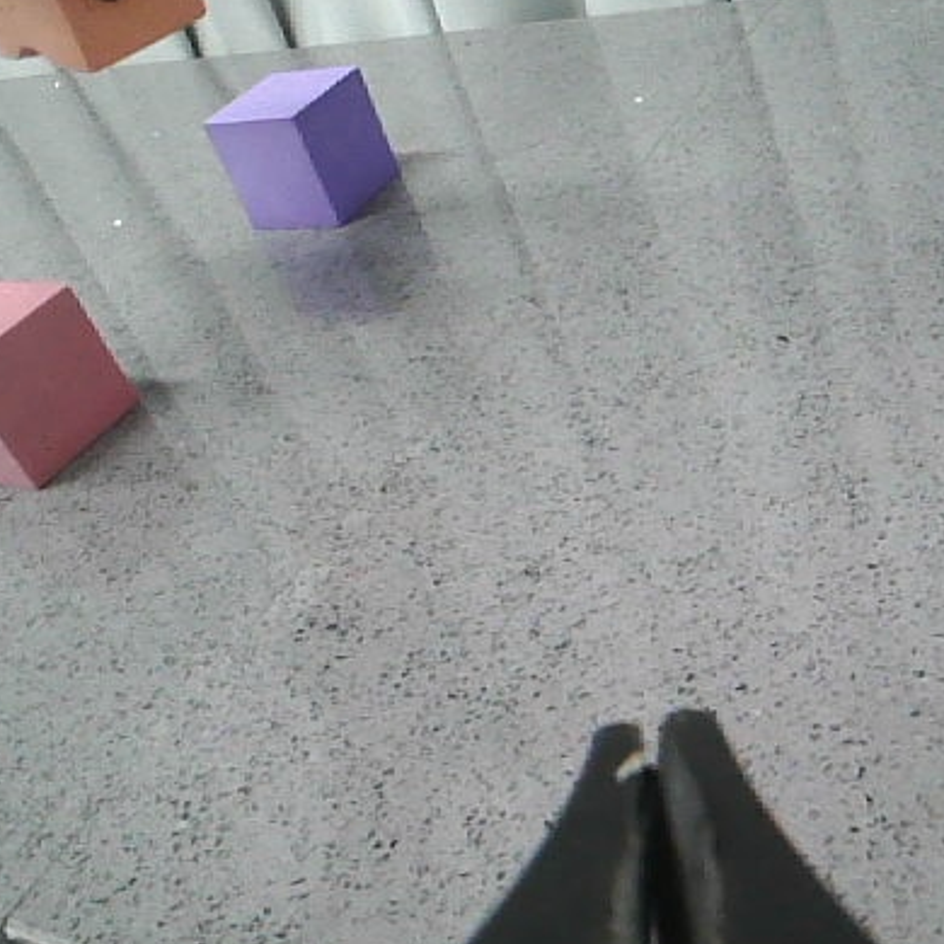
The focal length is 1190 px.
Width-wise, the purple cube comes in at 0.08 m.
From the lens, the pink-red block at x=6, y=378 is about 0.45 m away.
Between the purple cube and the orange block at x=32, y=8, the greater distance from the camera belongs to the purple cube.
